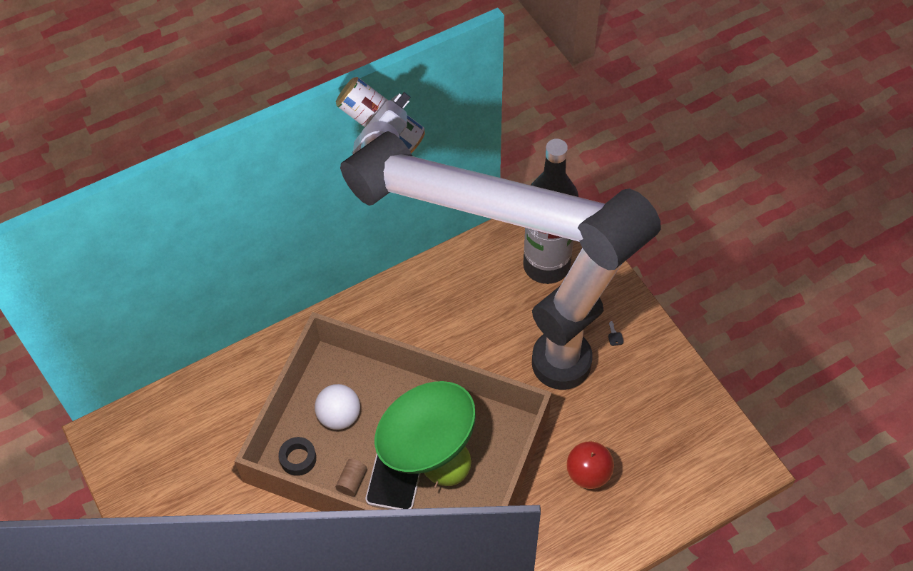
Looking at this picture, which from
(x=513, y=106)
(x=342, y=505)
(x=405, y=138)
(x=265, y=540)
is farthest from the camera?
(x=513, y=106)

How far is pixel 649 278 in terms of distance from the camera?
2790 millimetres

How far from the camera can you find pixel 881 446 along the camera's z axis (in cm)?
256.5

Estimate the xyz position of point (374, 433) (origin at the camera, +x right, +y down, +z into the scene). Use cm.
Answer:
(-12.2, 21.9, 182.6)

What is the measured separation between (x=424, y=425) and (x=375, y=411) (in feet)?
0.352

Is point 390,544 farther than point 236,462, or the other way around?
point 236,462

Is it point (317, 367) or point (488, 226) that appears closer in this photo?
point (317, 367)

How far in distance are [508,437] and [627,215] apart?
48.7 cm

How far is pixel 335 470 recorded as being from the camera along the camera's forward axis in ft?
5.892

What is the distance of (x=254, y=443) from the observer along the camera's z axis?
5.790ft

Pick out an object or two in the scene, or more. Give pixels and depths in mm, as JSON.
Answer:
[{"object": "cylinder", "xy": [351, 477], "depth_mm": 1758}, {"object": "bowl", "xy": [425, 427], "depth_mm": 1767}]

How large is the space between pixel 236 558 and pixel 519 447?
1.889ft

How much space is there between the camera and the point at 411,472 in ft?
5.502

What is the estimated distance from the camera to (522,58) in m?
3.143

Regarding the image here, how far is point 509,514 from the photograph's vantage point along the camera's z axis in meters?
1.255

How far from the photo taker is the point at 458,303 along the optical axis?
194.5 cm

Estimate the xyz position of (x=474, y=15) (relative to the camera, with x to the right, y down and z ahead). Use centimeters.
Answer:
(4.8, -70.6, 322.5)

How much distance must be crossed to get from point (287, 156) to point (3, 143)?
1.325 meters
